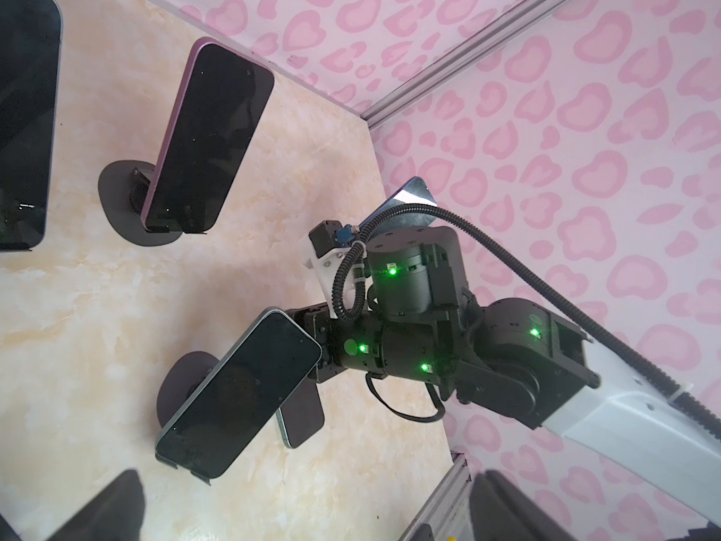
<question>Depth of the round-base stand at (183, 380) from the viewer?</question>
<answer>31.1 centimetres</answer>
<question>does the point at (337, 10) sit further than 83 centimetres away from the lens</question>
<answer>nope</answer>
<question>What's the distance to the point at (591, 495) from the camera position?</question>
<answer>69.0 centimetres</answer>
